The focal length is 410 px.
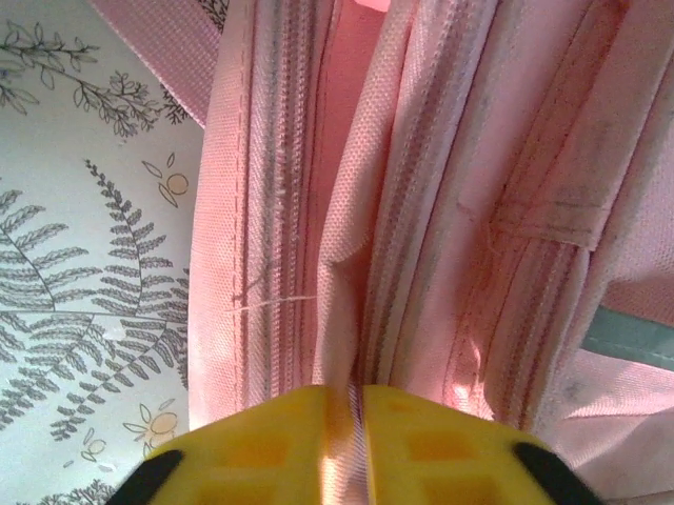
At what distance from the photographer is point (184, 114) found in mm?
137

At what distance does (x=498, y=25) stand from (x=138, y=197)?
11.7 cm

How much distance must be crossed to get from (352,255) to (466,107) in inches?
1.48

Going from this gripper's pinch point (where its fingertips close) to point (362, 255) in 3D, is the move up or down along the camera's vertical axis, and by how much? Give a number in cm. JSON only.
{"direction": "up", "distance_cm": 3.4}

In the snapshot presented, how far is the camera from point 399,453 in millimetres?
63

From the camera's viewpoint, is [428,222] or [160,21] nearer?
[428,222]

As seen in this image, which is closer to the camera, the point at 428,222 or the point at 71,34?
the point at 428,222

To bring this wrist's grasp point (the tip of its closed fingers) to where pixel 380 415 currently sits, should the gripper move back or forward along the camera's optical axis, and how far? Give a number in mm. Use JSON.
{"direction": "back", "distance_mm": 19}

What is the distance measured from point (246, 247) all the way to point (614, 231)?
0.262 feet

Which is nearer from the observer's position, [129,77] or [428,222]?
[428,222]

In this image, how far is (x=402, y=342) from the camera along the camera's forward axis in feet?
0.307

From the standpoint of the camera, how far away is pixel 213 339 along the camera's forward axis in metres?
0.103

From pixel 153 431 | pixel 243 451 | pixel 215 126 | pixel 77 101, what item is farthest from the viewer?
pixel 153 431

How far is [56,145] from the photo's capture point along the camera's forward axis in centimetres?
11.8

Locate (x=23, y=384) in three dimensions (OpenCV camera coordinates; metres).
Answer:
(-0.104, 0.043, 0.133)

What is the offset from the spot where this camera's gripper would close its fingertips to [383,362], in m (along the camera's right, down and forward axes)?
(0.008, -0.009, 0.000)

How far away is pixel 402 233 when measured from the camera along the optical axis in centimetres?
8.6

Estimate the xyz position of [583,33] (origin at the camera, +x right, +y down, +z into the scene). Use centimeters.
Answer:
(5.7, -5.2, 9.5)

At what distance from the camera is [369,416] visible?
77 mm

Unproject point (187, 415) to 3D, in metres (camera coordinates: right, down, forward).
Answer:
(-0.066, 0.070, 0.175)

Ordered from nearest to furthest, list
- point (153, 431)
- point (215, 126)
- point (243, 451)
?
point (243, 451)
point (215, 126)
point (153, 431)

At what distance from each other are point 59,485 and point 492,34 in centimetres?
19.8

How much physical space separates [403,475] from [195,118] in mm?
124

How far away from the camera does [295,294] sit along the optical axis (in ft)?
0.316

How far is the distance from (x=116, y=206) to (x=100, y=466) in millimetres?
103

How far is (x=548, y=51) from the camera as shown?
0.095 metres

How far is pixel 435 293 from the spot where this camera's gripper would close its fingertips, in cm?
3.3
